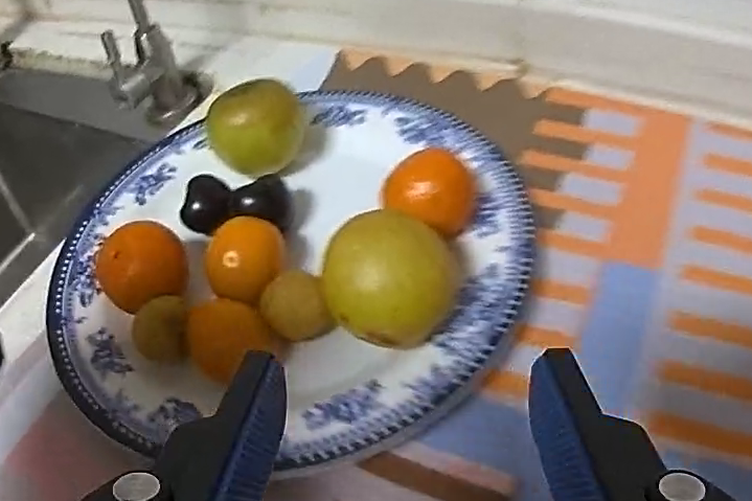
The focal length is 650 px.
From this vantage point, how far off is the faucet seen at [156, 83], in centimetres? Along the camera's viewing axis, the faucet seen at [156, 83] is 39.7 cm out.
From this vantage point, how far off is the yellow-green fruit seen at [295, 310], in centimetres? Looking through the camera, the yellow-green fruit seen at [295, 310] is about 23.5 cm away.
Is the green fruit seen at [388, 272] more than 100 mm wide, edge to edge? no
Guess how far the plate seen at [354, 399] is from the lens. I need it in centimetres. The plate seen at [354, 399] lies at roughly 21.8 cm from the camera.
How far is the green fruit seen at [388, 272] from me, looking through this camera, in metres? The green fruit seen at [388, 272] appears at a camera distance of 0.218 m.
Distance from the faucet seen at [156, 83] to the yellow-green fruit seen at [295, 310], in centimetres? The distance of the yellow-green fruit seen at [295, 310] from the faucet seen at [156, 83] is about 23.3 cm.
